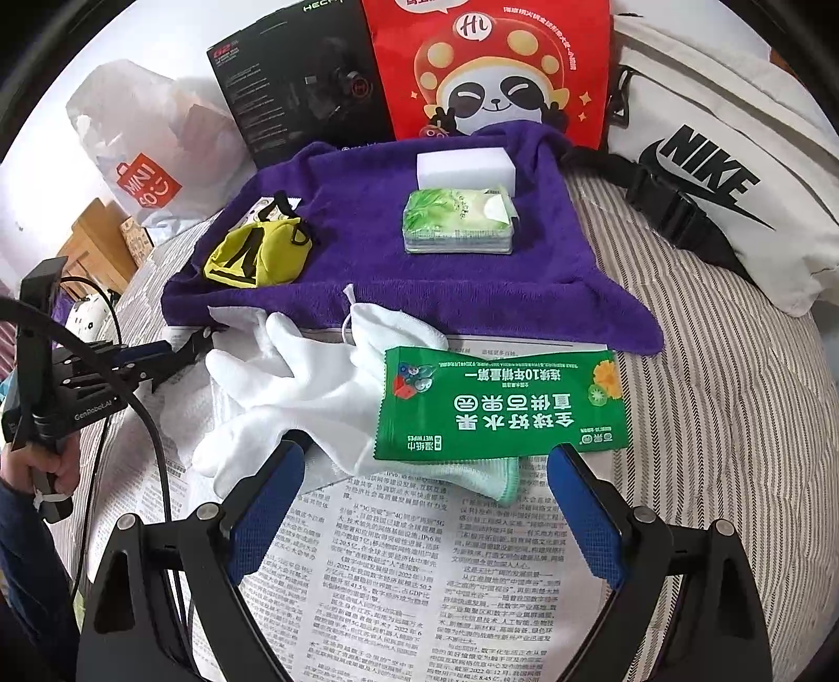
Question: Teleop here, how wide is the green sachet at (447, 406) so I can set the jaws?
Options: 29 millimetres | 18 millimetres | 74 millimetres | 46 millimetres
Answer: 46 millimetres

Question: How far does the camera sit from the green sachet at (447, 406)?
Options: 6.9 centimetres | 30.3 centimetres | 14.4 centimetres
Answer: 14.4 centimetres

